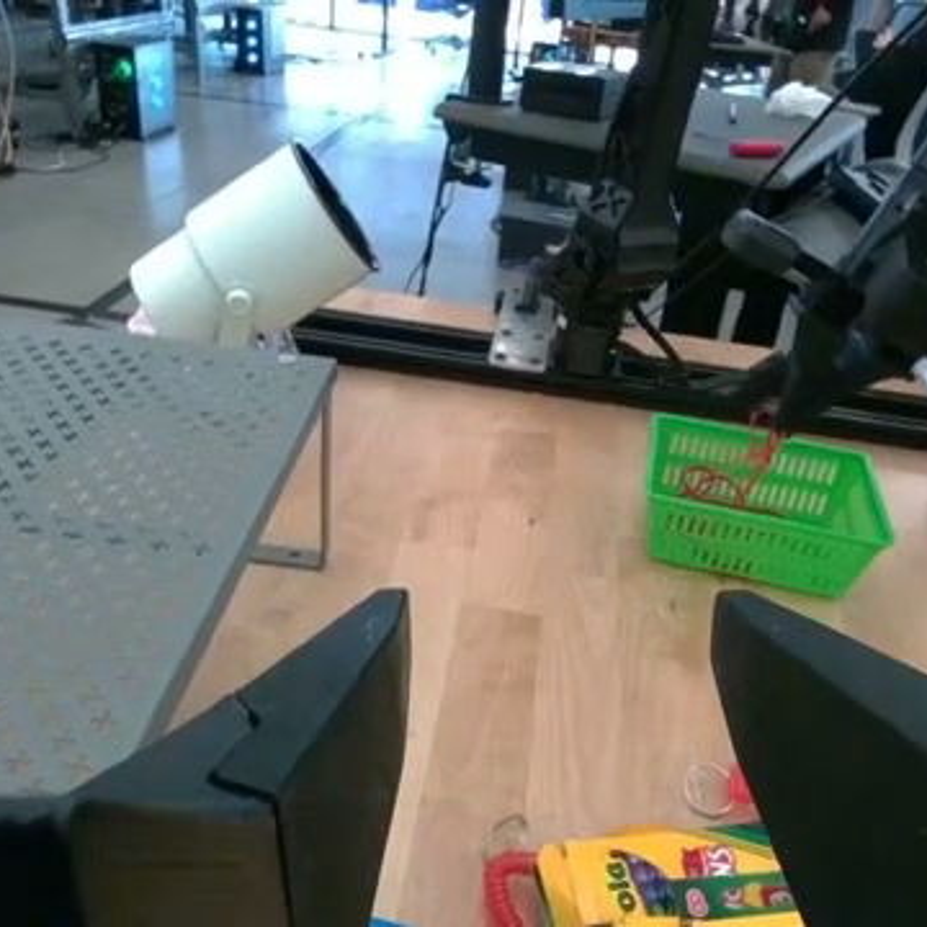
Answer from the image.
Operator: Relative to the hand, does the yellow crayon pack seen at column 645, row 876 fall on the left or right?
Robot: right
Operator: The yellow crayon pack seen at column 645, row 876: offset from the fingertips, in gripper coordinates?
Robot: 5.2 cm right; 21.0 cm down; 16.1 cm forward
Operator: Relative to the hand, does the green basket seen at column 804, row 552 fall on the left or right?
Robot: right
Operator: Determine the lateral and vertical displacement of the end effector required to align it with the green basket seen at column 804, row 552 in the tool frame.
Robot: 18.3 cm right; 16.5 cm down
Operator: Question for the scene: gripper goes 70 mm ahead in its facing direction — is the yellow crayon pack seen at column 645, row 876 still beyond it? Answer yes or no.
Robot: yes
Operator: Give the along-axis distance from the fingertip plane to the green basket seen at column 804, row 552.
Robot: about 36.8 cm
